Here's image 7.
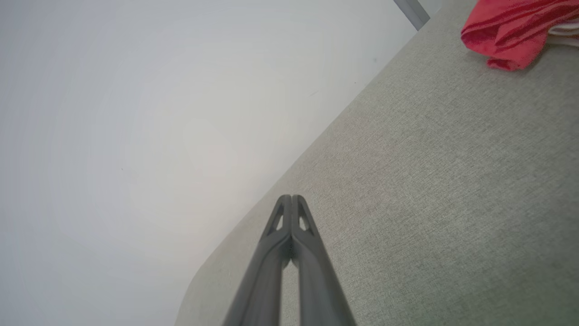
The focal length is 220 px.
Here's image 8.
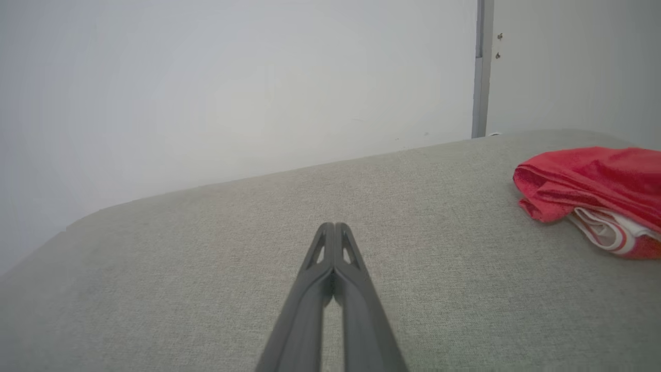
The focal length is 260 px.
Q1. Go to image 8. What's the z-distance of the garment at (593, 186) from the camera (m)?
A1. About 0.193 metres from the camera.

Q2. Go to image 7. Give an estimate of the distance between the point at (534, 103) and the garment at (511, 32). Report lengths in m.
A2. ~0.053 metres

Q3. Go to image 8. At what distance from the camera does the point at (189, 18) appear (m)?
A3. 0.502 metres or so.

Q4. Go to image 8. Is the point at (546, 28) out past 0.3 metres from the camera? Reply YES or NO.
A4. YES.

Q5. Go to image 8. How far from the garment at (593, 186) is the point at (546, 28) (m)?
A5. Around 0.512 metres.

